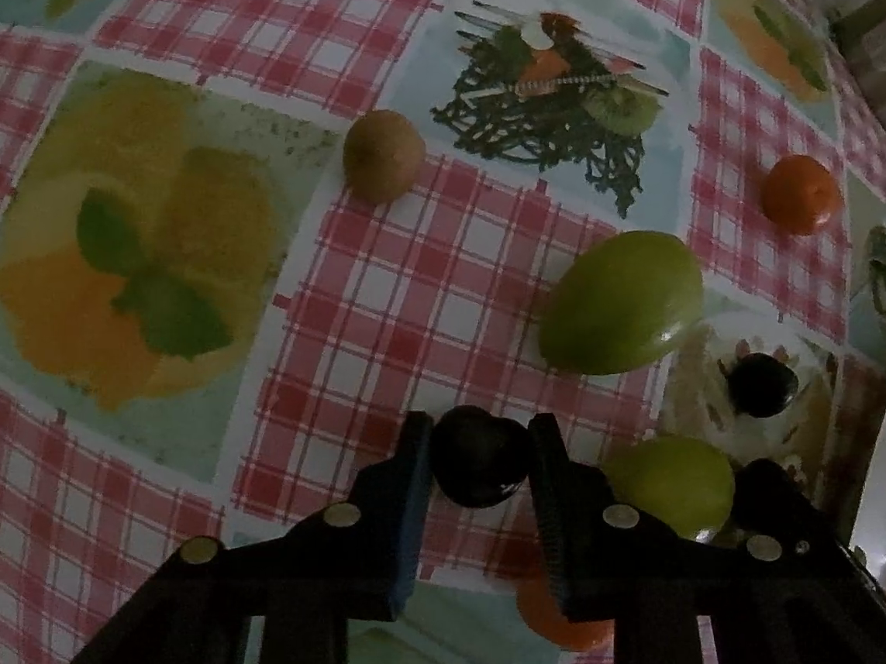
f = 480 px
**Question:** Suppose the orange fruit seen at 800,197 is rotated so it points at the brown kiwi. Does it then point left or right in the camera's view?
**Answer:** Left.

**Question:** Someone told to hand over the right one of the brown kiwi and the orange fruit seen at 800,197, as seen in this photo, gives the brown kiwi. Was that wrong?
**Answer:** Yes.

